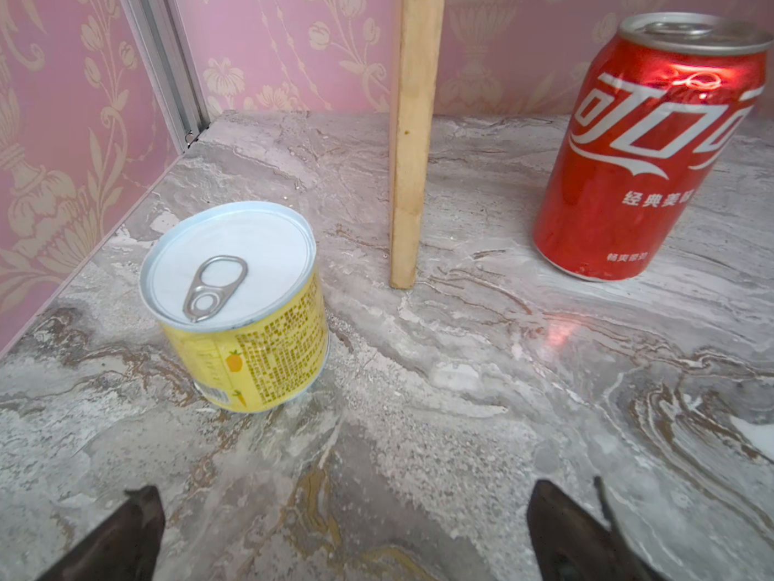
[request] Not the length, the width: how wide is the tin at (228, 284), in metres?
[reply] 0.065 metres
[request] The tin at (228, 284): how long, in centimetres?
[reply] 9.5 centimetres
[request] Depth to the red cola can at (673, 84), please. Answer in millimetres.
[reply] 149 millimetres
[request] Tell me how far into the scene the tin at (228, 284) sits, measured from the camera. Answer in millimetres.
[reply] 152 millimetres
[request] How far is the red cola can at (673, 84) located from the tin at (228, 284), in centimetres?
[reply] 19.5 centimetres
